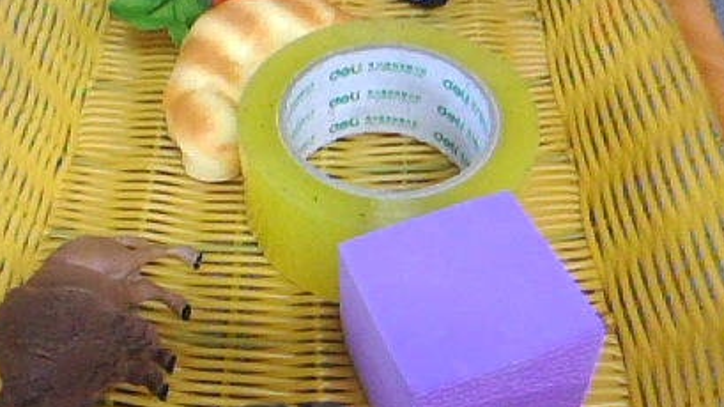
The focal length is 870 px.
Operator: Someone directly behind the camera, looking where it looks, wants to face the brown toy animal at (x=68, y=337). Should they turn right or left?
A. left B. right
Robot: A. left
Operator: Sweeping your gaze up the frame from its lower edge, which would you notice first, the brown toy animal at (x=68, y=337) or the tape at (x=409, y=78)?
A. the brown toy animal B. the tape
Robot: A. the brown toy animal
Operator: If the brown toy animal at (x=68, y=337) rolls and bumps the tape at (x=409, y=78), does the tape at (x=409, y=78) get pushed right or left as the camera sees it?
A. left B. right
Robot: B. right
